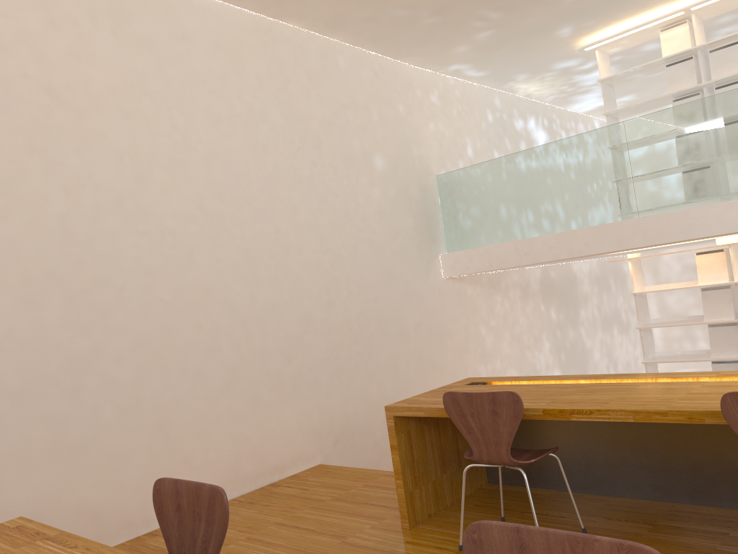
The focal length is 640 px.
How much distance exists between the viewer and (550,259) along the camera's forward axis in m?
5.34

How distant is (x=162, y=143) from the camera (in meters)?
4.05

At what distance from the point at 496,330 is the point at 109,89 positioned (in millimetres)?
4380

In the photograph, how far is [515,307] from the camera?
701 cm

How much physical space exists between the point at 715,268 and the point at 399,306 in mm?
2823

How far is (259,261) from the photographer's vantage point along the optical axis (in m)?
4.50

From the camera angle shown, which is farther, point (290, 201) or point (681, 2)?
point (681, 2)

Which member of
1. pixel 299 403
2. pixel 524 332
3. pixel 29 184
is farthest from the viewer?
pixel 524 332

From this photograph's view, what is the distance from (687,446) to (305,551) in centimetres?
184

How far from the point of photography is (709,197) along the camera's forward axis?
4.60 m

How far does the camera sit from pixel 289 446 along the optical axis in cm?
448

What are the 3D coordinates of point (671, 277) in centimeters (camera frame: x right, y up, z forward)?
(462, -1, 977)

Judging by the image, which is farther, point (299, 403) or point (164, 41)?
point (299, 403)

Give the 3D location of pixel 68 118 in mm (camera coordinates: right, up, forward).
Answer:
(-1705, 898, 3629)

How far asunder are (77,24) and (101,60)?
0.23 m

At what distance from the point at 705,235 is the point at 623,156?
89cm

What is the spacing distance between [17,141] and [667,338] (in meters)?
9.31

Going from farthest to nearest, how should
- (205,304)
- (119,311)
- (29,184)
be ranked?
1. (205,304)
2. (119,311)
3. (29,184)

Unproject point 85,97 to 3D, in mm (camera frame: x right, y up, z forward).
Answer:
(-1649, 1046, 3717)

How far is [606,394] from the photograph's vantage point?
8.78 ft

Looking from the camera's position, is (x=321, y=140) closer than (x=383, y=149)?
Yes

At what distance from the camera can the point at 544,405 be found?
2.64 m

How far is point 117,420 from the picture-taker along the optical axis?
11.9ft
